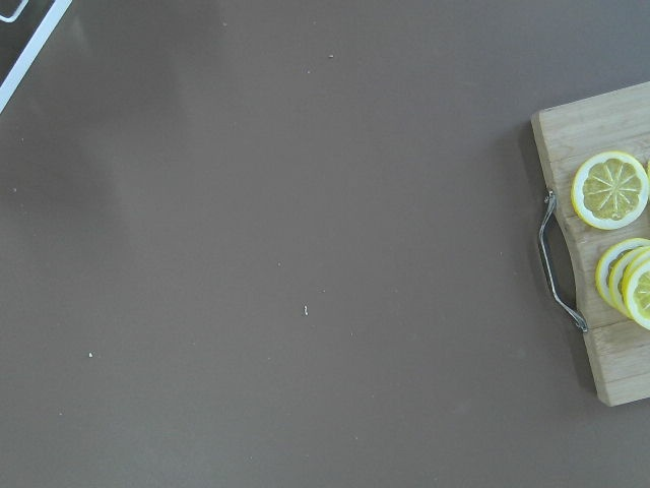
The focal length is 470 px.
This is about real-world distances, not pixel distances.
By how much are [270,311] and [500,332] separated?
0.617ft

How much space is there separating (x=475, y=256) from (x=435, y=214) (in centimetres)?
4.8

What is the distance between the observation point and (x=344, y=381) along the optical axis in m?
0.391

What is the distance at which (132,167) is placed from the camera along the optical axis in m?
0.389

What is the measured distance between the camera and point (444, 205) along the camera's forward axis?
15.02 inches

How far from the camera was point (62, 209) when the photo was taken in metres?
0.393

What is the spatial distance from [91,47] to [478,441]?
454mm

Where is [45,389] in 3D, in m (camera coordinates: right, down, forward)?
(-0.238, 0.122, 0.400)

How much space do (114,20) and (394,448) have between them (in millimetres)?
420

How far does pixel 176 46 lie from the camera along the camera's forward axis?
0.384 m

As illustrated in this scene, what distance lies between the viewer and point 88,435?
0.401 meters

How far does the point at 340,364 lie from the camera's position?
1.280 feet

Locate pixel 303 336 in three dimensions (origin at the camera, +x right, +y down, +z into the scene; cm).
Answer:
(-1.8, 7.4, 39.0)

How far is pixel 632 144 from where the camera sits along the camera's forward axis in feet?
1.178

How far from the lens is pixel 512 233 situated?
380mm

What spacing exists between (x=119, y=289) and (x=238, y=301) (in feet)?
0.329

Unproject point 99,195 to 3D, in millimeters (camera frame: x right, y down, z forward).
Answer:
(-188, -42, 391)

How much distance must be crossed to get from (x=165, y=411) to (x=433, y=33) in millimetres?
380
